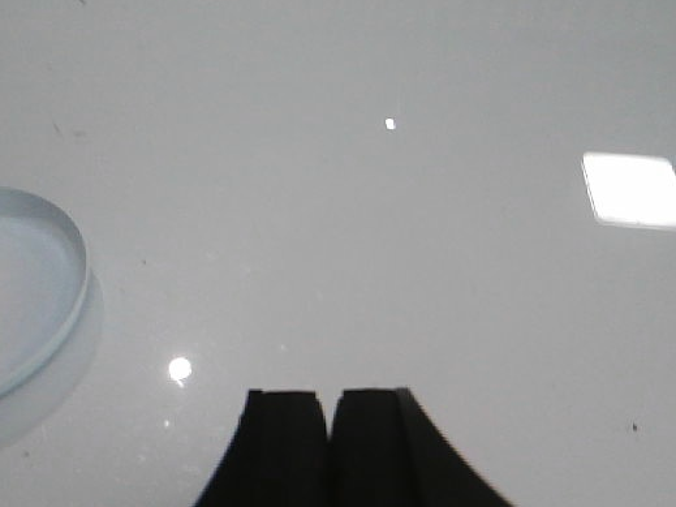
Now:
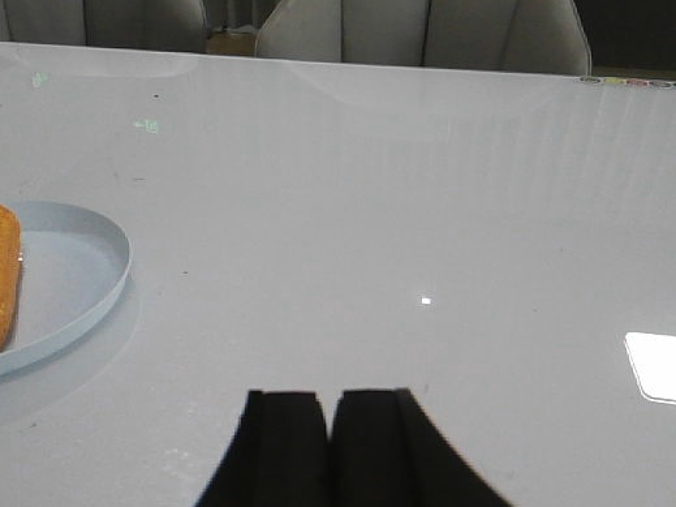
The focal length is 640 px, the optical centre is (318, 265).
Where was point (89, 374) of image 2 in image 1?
[67, 392]
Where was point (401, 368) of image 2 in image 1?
[352, 362]
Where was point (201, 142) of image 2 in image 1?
[139, 74]
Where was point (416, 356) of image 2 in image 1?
[365, 347]
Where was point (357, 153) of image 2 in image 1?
[304, 81]
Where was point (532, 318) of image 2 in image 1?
[470, 294]
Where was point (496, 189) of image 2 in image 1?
[445, 127]
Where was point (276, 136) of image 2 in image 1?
[219, 60]
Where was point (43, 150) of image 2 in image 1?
out of view
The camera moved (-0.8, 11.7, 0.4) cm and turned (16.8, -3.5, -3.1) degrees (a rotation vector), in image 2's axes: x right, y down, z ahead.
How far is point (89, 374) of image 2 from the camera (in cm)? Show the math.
In image 1: (67, 392)
Lens distortion: small
With the camera's turn undone = (67, 392) rotated by (-16.8, 3.5, 3.1) degrees = (75, 585)
Disparity in y = 585 - 374 = 211 px
Pixels from centre = 585 - 265 = 320 px
Depth = (focal length · move down - pixels from centre · move ahead) / disparity = (640 · 11.7 - 320 · 0.4) / 211 = (7488 - 128) / 211 = 7360 / 211 = 34.9 cm
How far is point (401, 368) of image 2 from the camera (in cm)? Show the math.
In image 1: (352, 362)
Lens distortion: small
With the camera's turn undone = (352, 362) rotated by (-16.8, 3.5, 3.1) degrees = (386, 573)
Disparity in y = 573 - 368 = 205 px
Pixels from centre = 573 - 265 = 308 px
Depth = (focal length · move down - pixels from centre · move ahead) / disparity = (640 · 11.7 - 308 · 0.4) / 205 = (7488 - 123.2) / 205 = 7364.8 / 205 = 35.9 cm
